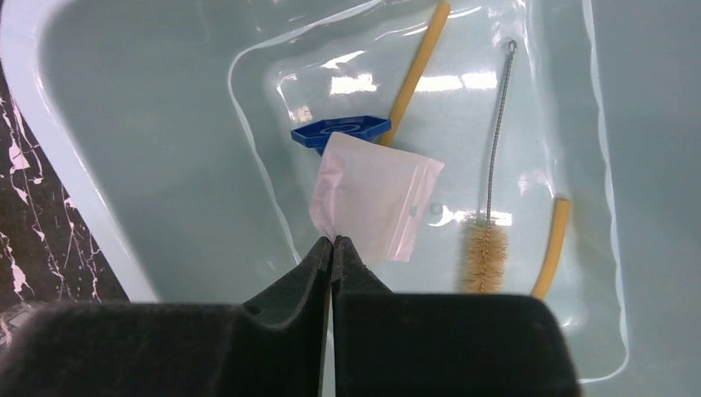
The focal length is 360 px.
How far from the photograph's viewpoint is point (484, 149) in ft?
0.743

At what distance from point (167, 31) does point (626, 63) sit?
7.50 inches

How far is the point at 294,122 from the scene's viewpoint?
0.230m

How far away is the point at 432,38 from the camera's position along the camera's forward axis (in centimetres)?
20.8

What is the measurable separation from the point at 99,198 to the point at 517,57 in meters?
0.215

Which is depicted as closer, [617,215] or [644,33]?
[644,33]

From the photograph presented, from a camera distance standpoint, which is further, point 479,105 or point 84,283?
point 84,283

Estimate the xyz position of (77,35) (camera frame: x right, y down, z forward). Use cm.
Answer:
(-7.5, -4.5, 9.9)

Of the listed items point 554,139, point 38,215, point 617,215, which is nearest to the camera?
point 617,215

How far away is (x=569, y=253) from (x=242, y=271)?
0.689 feet

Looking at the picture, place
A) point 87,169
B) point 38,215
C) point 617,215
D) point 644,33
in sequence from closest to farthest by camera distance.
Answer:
point 87,169, point 644,33, point 617,215, point 38,215

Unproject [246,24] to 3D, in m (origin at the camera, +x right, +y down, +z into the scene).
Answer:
(-0.049, -0.081, 0.168)

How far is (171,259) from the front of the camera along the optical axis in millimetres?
126

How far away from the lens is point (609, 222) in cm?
19.8

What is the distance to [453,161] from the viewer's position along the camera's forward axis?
0.230m

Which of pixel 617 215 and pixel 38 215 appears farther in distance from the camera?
pixel 38 215

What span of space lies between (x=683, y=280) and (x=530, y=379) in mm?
204

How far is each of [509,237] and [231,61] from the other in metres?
0.202

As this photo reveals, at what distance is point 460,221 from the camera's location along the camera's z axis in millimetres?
242

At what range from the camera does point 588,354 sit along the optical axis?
0.235m

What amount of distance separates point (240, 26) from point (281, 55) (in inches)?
1.75

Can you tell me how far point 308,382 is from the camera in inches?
2.53

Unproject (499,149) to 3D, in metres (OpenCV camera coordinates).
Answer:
(0.093, -0.031, 0.226)
